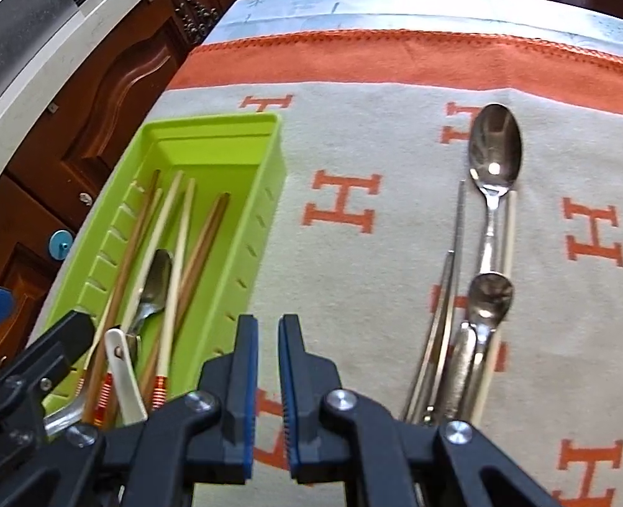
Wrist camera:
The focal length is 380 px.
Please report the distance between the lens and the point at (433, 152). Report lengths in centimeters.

25.1

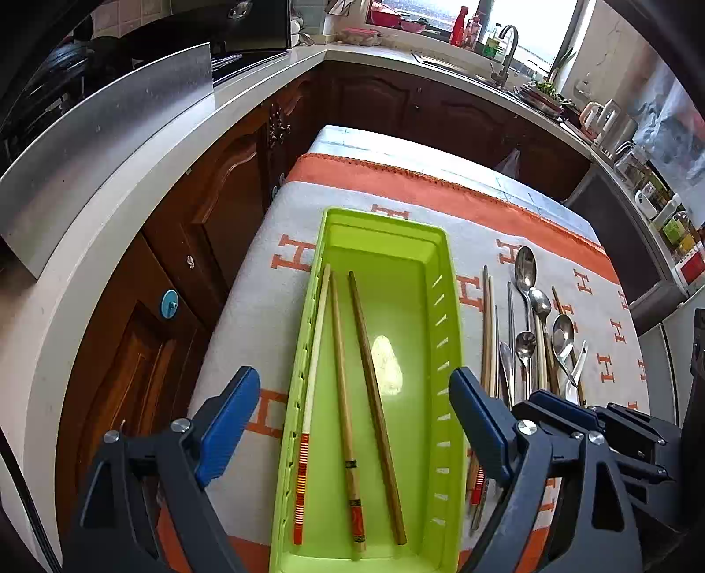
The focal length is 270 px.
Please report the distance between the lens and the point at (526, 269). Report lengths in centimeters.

28.5

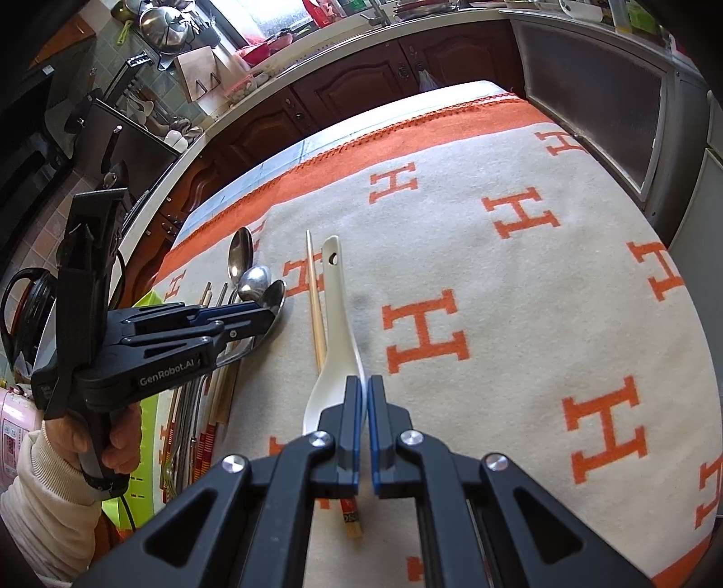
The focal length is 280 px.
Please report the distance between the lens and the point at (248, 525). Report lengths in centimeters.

5.4

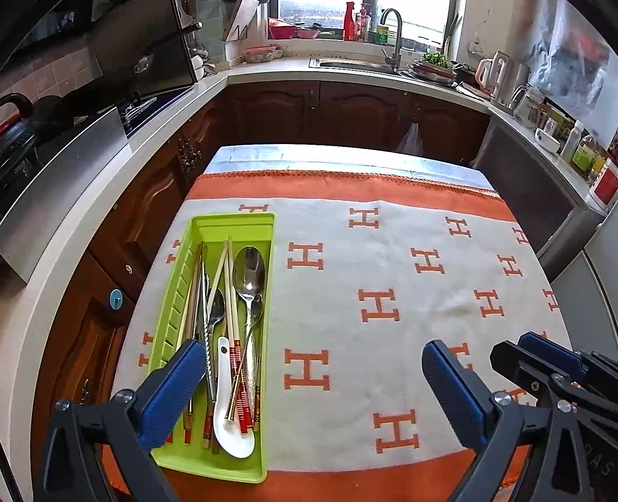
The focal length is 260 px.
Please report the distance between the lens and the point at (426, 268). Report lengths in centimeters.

33.5

